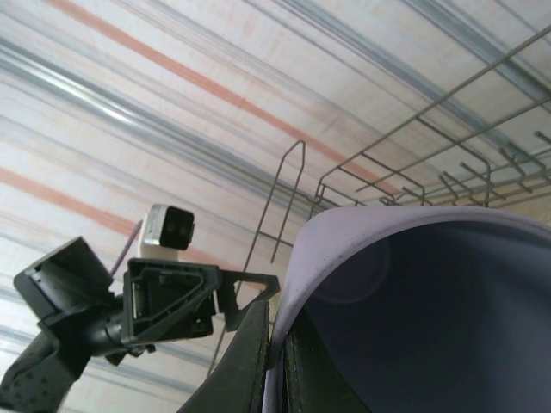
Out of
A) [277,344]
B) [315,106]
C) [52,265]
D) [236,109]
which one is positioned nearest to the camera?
[277,344]

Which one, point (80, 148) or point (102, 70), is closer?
point (102, 70)

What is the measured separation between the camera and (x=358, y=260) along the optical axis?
19.3cm

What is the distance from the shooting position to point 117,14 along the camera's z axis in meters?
0.515

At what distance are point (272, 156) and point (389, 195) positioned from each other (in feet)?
0.901

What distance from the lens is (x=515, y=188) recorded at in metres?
0.422

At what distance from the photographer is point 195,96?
26.00 inches

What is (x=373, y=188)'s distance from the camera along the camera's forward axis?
72.0 centimetres

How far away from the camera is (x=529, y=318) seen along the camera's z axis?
0.112 meters

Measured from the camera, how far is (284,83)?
0.515 metres

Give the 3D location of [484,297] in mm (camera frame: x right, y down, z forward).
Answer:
(81, 36, 129)

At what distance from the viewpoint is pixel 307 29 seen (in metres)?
0.398

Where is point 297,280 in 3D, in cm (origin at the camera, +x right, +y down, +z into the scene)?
(0.6, 2.0, 8.7)

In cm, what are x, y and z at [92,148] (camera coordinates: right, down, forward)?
(-43.5, -13.5, 81.1)

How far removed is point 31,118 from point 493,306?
0.943m

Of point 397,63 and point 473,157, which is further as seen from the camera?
point 473,157

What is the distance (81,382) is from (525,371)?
0.880 metres

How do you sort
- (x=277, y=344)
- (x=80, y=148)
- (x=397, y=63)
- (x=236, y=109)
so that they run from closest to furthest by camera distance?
(x=277, y=344) → (x=397, y=63) → (x=236, y=109) → (x=80, y=148)

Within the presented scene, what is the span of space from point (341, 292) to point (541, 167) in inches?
13.87

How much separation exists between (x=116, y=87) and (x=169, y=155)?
197mm

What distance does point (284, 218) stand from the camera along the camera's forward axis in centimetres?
87.7

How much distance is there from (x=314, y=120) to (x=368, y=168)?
15.3 cm

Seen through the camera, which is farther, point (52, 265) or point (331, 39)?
point (331, 39)
